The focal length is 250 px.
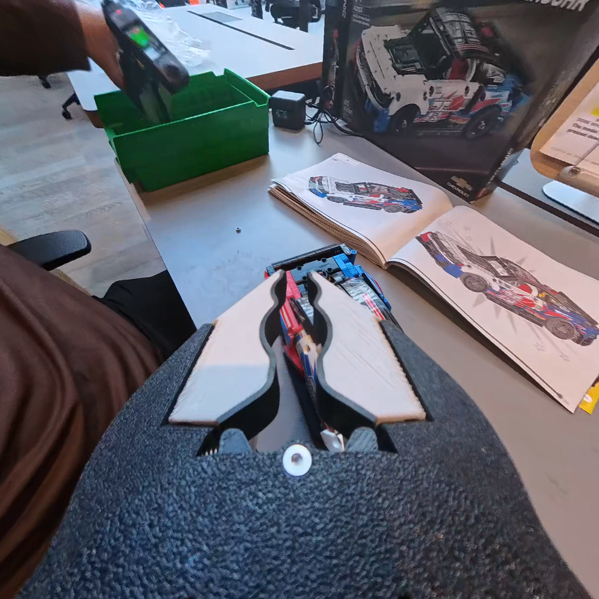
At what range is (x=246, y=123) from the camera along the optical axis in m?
0.476

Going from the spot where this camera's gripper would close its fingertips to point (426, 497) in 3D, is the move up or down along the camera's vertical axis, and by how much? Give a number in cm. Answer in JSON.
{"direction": "down", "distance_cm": 5.1}

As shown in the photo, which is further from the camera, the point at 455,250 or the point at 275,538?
the point at 455,250

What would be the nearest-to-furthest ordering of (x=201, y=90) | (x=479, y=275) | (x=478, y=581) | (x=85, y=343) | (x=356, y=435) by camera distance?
(x=478, y=581)
(x=356, y=435)
(x=85, y=343)
(x=479, y=275)
(x=201, y=90)

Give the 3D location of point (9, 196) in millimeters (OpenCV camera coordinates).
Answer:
(-1940, -691, 1683)

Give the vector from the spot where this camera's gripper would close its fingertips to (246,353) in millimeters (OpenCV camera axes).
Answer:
(-17, 32, -71)

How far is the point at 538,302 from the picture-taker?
32.0cm

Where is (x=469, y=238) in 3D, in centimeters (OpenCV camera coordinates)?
(25.7, -9.2, 37.9)

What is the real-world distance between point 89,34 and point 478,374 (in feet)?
2.350

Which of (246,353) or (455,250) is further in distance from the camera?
(455,250)

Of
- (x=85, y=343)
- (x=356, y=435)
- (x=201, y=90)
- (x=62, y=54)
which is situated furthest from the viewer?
(x=201, y=90)

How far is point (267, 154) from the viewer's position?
55.2cm

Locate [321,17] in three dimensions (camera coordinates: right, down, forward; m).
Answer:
(0.252, -3.268, 2.917)

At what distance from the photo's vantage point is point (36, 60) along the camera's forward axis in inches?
14.54

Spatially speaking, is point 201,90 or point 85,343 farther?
point 201,90

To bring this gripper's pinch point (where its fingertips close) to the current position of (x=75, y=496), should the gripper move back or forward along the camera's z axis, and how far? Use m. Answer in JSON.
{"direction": "back", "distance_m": 0.102}

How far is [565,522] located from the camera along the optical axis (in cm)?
20.8

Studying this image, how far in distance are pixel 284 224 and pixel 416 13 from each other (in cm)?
37.2

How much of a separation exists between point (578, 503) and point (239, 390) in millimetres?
328

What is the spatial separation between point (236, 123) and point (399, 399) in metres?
0.551

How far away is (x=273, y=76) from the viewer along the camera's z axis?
637mm

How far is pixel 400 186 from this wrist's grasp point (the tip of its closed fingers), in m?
0.391

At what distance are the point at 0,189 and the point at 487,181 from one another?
276.3 cm

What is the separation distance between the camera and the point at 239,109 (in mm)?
451

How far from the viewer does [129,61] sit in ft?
1.338

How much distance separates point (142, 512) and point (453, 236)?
443 millimetres

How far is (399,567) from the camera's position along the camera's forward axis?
0.039 metres
